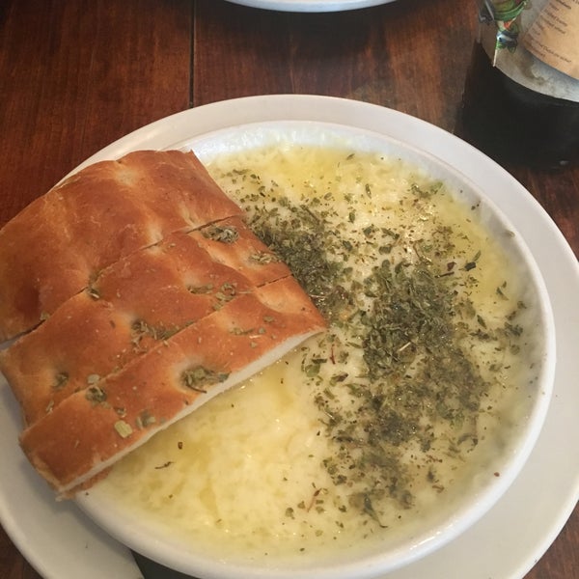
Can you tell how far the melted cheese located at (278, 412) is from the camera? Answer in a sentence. Along the camera's viewing axis, the melted cheese located at (278, 412) is 0.372 metres out.
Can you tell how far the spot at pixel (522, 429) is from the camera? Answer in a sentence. Along the camera's viewing axis, the spot at pixel (522, 429) is 0.360 metres out.
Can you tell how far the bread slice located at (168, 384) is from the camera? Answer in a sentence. Along the camera's viewing axis, the bread slice located at (168, 384) is 0.343 metres out.
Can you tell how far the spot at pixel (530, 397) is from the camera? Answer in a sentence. Along the camera's viewing axis, the spot at pixel (530, 397) is 0.368 metres out.
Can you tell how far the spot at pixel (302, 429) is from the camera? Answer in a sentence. Along the camera's viewing axis, the spot at pixel (302, 429) is 0.370 metres out.
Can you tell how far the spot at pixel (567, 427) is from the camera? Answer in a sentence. Along the camera's viewing axis, the spot at pixel (567, 427) is 0.384 metres out.
